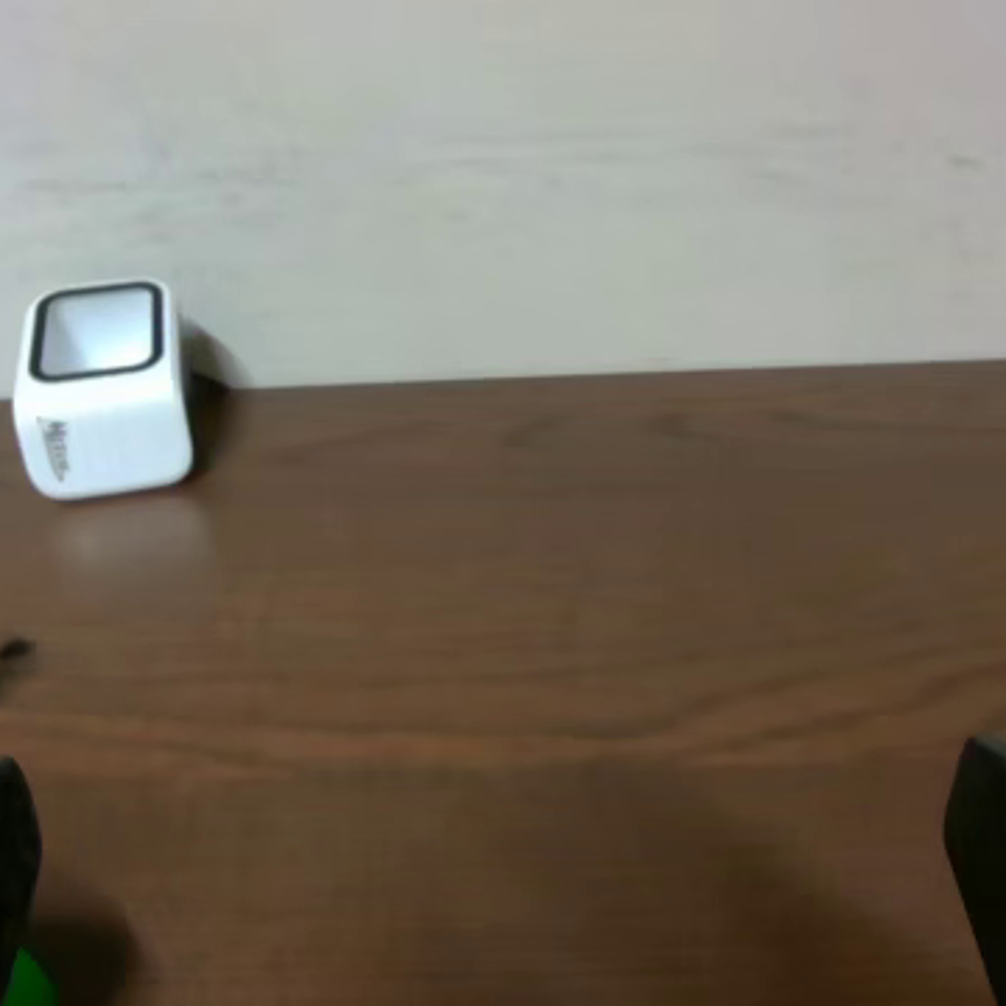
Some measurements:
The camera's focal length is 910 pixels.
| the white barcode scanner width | 8.7 centimeters |
